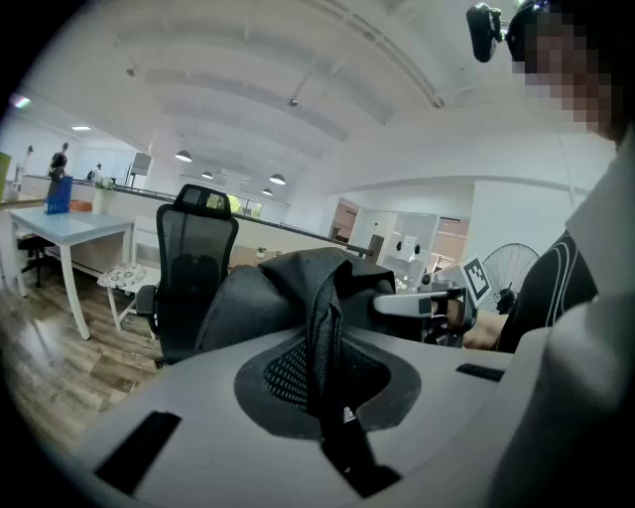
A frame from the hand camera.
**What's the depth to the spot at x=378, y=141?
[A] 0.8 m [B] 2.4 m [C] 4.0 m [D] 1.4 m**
[B] 2.4 m

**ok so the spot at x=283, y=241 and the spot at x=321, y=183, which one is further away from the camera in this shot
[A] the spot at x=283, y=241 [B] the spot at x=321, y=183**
[B] the spot at x=321, y=183

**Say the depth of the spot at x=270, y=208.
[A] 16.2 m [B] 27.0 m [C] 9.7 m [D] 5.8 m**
[D] 5.8 m

